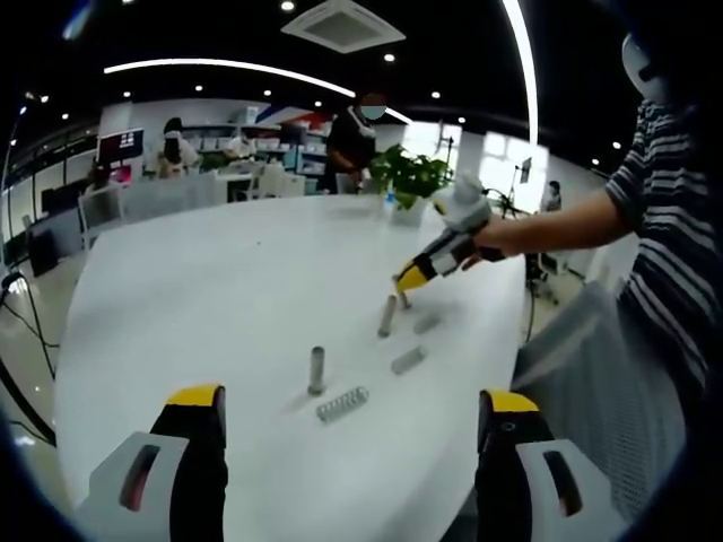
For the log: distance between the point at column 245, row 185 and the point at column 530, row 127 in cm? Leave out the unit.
483.8
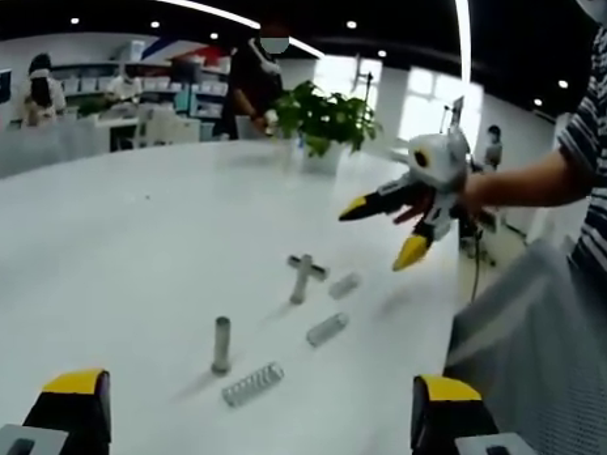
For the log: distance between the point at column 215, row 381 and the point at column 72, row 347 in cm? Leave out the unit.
14.1
